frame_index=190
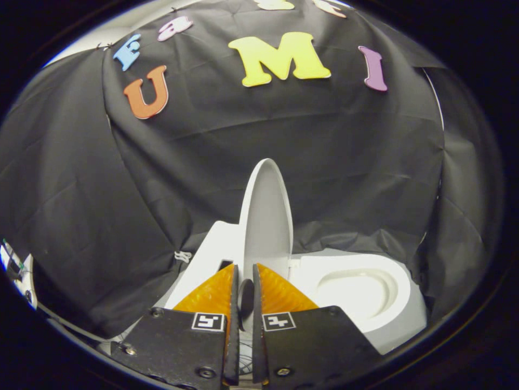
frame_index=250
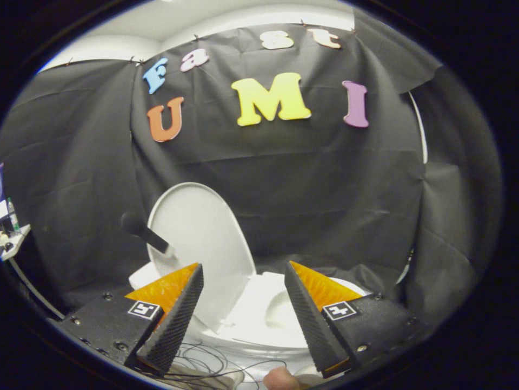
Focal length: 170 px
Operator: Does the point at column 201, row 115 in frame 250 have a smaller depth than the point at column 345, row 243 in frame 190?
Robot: yes
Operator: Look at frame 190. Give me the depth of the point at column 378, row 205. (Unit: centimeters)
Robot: 89 centimeters
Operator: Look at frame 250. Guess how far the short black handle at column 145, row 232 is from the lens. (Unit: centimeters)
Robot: 22 centimeters
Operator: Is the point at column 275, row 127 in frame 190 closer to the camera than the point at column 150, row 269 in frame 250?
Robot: no
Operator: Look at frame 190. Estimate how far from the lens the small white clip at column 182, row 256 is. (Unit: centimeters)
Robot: 131 centimeters
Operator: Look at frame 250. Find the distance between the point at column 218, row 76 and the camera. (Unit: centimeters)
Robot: 83 centimeters
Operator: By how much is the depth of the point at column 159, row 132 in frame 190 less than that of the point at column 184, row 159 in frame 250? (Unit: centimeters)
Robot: 22 centimeters
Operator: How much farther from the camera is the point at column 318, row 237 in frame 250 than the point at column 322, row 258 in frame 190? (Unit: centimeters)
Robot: 50 centimeters
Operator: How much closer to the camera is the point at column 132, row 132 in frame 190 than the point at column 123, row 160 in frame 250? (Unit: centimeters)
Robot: 16 centimeters
